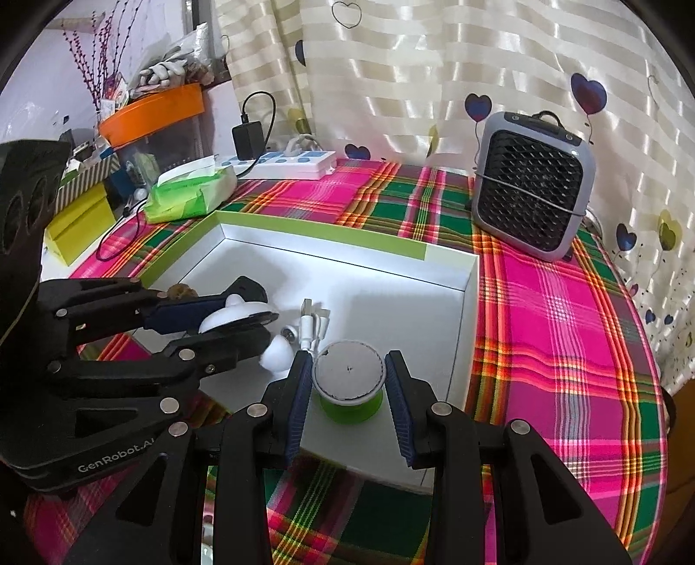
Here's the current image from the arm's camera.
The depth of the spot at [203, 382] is 14.6cm.
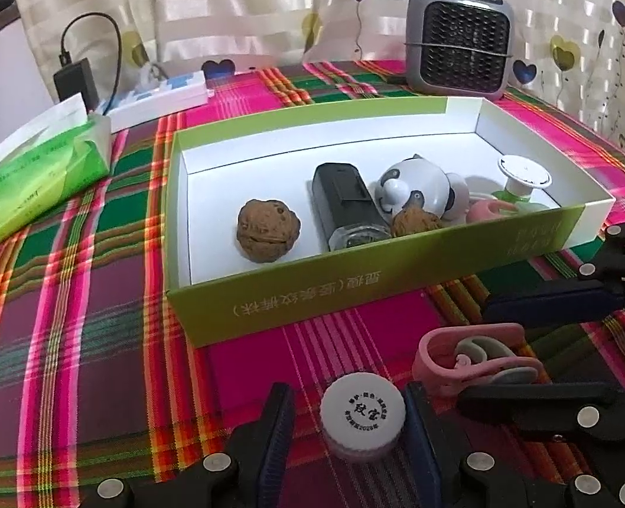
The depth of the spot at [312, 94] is 36.2cm.
